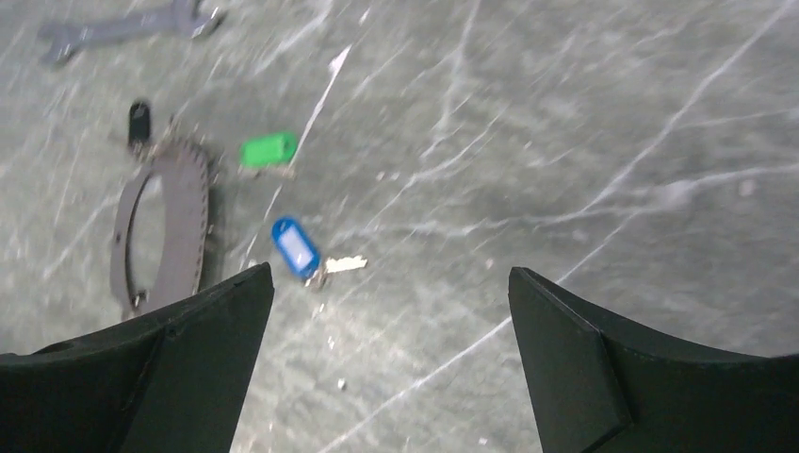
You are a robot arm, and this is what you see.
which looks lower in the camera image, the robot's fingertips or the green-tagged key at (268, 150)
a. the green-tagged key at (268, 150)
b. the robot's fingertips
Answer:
b
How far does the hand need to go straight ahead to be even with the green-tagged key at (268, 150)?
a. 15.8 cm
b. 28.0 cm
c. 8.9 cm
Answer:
a
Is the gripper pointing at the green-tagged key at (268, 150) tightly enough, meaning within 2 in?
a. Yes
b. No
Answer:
b
